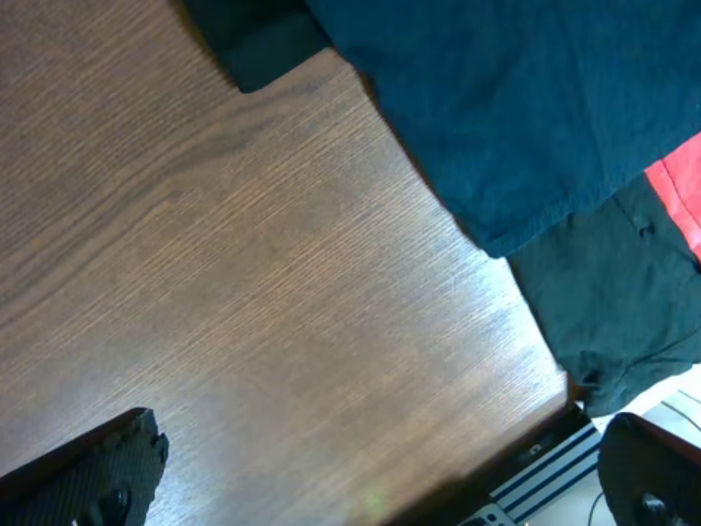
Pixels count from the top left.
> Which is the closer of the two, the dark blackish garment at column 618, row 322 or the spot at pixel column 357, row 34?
the spot at pixel column 357, row 34
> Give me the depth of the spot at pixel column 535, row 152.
about 10.6 inches
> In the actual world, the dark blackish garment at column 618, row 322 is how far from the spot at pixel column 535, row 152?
about 6.1 inches
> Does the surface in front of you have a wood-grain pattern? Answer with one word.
Yes
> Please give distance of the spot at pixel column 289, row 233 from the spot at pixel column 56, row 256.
about 4.9 inches
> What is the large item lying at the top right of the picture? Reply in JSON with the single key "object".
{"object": "dark blue cloth or garment"}
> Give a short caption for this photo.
Dark fabrics on a wood-grain table
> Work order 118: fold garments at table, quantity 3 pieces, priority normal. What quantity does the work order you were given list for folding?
3 pieces
